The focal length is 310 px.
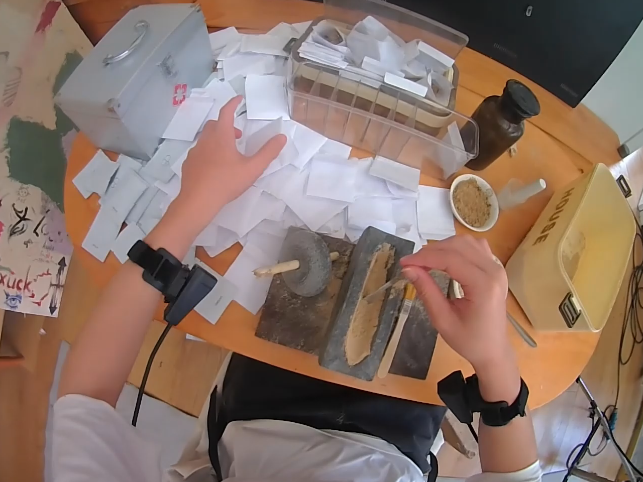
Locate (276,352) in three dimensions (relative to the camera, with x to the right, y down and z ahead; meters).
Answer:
(-0.057, 0.145, 0.383)

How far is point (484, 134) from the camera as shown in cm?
39.6

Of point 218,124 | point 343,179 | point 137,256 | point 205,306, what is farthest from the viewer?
point 343,179

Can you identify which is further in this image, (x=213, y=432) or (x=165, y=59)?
(x=213, y=432)

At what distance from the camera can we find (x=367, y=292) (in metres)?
0.34

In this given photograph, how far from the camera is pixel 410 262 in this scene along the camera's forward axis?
24.8cm

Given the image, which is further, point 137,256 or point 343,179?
point 343,179

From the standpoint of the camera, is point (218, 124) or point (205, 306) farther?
point (205, 306)

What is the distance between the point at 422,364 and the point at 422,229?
0.19 meters

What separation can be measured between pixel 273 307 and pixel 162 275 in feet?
0.47

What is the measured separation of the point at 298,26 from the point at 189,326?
0.58 meters

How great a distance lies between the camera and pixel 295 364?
0.38 m

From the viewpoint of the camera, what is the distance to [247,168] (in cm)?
31.3

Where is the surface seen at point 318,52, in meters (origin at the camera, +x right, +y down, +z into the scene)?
(0.001, -0.283, 0.404)

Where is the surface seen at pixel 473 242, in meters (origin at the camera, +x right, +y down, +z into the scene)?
(0.131, 0.001, 0.243)

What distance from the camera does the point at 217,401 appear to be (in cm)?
48.9

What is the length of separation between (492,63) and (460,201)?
852 mm

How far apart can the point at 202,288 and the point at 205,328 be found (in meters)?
0.10

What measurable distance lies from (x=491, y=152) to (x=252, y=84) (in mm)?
390

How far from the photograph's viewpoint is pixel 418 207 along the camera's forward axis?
0.45 meters

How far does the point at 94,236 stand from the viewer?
0.39 metres

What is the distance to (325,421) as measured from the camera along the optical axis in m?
0.41

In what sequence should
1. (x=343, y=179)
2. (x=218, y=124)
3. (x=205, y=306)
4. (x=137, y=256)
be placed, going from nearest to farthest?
(x=137, y=256)
(x=218, y=124)
(x=205, y=306)
(x=343, y=179)
